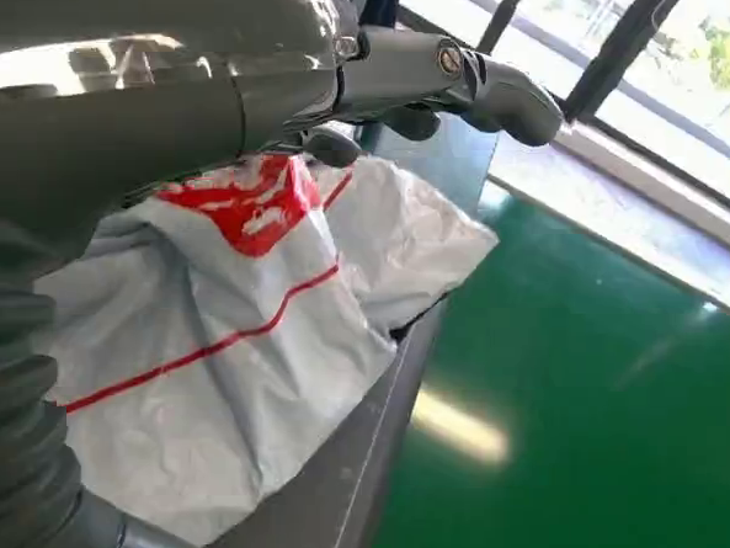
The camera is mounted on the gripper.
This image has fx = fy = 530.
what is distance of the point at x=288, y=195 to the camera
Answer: The depth is 8.3 inches.
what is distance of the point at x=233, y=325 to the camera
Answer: The depth is 8.2 inches.
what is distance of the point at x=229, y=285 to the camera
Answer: The depth is 8.0 inches.
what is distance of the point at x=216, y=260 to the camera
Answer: The depth is 7.9 inches.
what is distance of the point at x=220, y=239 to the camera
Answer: The depth is 7.9 inches.
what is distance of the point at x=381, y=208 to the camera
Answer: The depth is 11.0 inches.
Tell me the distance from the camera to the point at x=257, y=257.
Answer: I'd estimate 8.0 inches.
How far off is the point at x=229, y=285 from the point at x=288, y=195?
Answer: About 1.6 inches, straight-line.
